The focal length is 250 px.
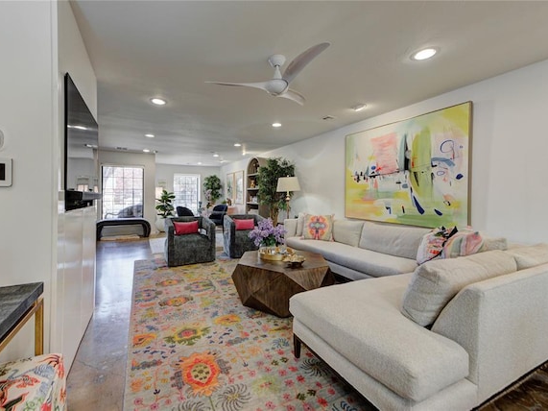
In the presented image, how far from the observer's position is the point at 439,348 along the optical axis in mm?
1213

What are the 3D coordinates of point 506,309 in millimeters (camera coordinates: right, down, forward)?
(1227, 550, 1341)

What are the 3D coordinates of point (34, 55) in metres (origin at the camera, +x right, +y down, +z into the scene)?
(-1.24, -0.78, 1.31)

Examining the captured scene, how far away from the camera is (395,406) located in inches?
45.5

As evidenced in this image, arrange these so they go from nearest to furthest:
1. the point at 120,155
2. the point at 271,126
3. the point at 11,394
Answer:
the point at 11,394 → the point at 271,126 → the point at 120,155

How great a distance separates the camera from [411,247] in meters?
3.03

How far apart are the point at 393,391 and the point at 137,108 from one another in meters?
4.03

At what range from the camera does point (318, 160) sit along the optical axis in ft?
16.6

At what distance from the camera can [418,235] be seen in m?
3.01

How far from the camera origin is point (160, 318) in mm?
2484

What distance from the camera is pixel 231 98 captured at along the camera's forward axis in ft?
10.2

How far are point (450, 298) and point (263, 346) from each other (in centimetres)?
139

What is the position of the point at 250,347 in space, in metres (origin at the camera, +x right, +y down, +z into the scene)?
(-0.19, 1.13, 2.02)

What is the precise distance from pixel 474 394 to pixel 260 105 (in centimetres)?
329

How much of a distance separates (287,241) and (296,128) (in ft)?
6.61

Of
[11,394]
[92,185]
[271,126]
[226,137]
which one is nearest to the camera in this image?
[11,394]

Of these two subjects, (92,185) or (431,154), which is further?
(431,154)

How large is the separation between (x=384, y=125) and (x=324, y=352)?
3.19 meters

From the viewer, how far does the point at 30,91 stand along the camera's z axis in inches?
51.5

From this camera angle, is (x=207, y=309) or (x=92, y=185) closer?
(x=92, y=185)

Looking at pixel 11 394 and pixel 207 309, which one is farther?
pixel 207 309

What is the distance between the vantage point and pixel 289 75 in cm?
205

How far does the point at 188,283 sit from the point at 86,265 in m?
1.32
